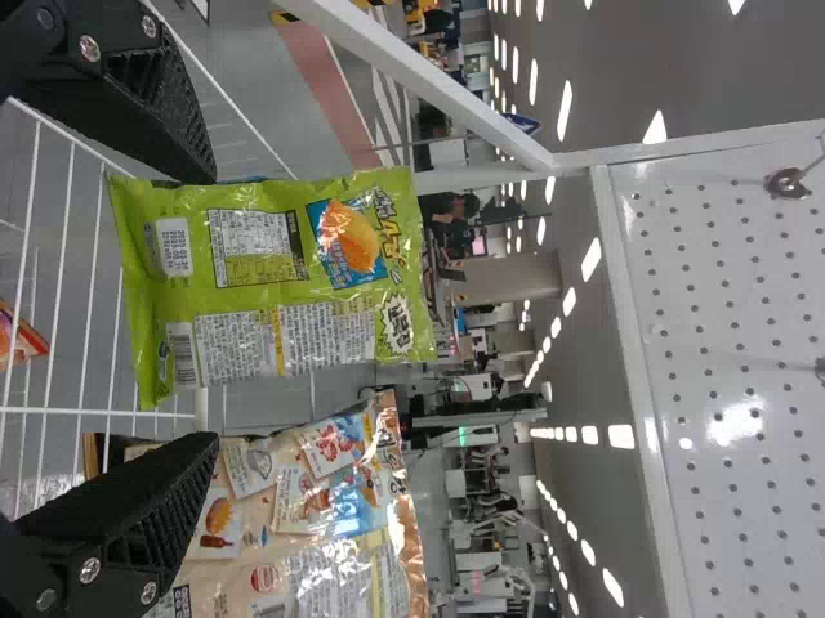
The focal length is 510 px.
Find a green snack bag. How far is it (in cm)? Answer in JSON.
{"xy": [271, 277], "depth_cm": 36.4}
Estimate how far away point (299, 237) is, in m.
0.381
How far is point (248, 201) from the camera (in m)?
0.369
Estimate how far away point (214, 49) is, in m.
2.613
